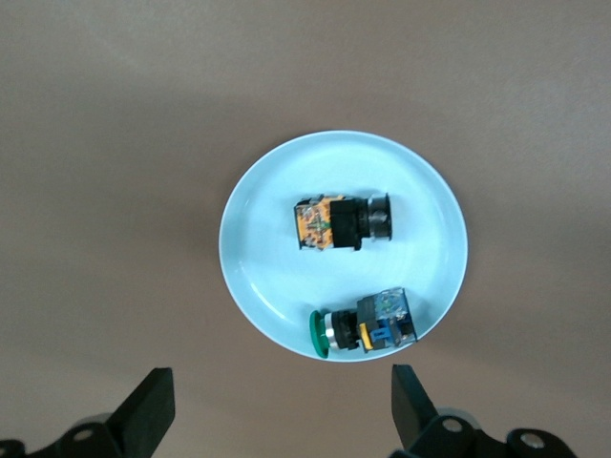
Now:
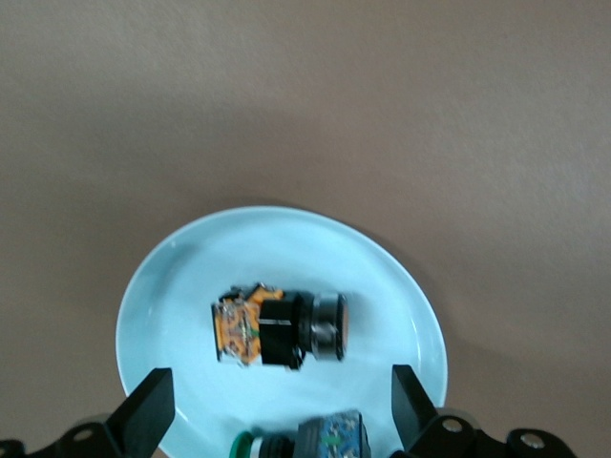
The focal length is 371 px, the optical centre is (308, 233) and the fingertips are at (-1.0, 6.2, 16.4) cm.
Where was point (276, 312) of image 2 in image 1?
[341, 207]
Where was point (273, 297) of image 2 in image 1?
[337, 199]
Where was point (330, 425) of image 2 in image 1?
[381, 297]
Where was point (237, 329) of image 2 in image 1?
[313, 224]
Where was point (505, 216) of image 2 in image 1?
[504, 125]
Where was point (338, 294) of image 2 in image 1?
[385, 193]
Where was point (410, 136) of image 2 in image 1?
[430, 70]
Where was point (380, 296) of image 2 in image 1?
[415, 196]
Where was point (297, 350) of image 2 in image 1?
[357, 236]
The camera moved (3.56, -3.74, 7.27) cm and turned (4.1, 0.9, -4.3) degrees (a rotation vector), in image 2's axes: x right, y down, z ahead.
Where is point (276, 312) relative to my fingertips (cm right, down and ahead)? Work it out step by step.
Match in image 1: (341, 207)
Lens distortion: small
Without the rotation = (341, 207) rotated by (-4.1, -0.9, 4.3) degrees = (336, 236)
Parallax in y = 236 - 312 = -76 px
Pixels from centre = 236 - 233 = 3 px
Depth = (focal length * move down - pixels from centre * move ahead) / parallax = (371 * (-3.74) - 3 * 7.27) / (-76) = (-1387.54 - 21.81) / (-76) = -1409.35 / (-76) = 18.5 cm
Right of the camera = (x - centre x) * depth / focal length = (276 - 308) * 18.5 / 371 = -1.6 cm
Down from the camera = (y - centre y) * depth / focal length = (312 - 233) * 18.5 / 371 = 3.9 cm
From the fingertips = (right, down, depth) - fingertips = (-1.6, 3.9, 18.5) - (-1.0, 6.2, 16.4) = (-0.6, -2.3, 2.1) cm
Would the fingertips close on that exact spot? no
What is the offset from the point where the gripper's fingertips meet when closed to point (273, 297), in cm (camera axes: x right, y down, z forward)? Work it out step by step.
Match in image 1: (337, 199)
Lens distortion: small
Without the rotation = (337, 199) rotated by (-4.1, -0.9, 4.3) degrees = (333, 228)
Parallax in y = 228 - 297 = -69 px
Pixels from centre = 228 - 233 = -5 px
Depth = (focal length * move down - pixels from centre * move ahead) / parallax = (371 * (-3.74) - (-5) * 7.27) / (-69) = (-1387.54 - (-36.35)) / (-69) = -1351.19 / (-69) = 19.6 cm
Right of the camera = (x - centre x) * depth / focal length = (273 - 308) * 19.6 / 371 = -1.8 cm
Down from the camera = (y - centre y) * depth / focal length = (297 - 233) * 19.6 / 371 = 3.4 cm
From the fingertips = (right, down, depth) - fingertips = (-1.8, 3.4, 19.6) - (-1.0, 6.2, 16.4) = (-0.8, -2.8, 3.2) cm
Would the fingertips close on that exact spot? no
